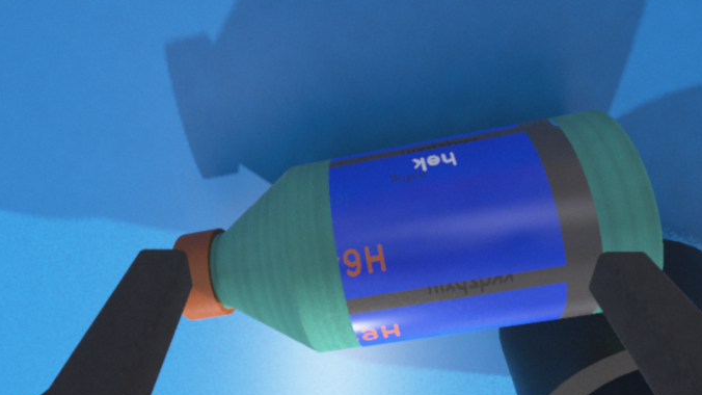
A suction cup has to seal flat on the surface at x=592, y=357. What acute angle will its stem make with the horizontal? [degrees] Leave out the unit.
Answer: 1
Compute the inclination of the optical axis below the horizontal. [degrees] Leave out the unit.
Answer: 53
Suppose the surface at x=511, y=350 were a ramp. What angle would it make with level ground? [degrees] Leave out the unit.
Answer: 90
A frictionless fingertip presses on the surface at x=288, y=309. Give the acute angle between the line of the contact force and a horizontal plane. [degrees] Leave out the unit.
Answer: 55
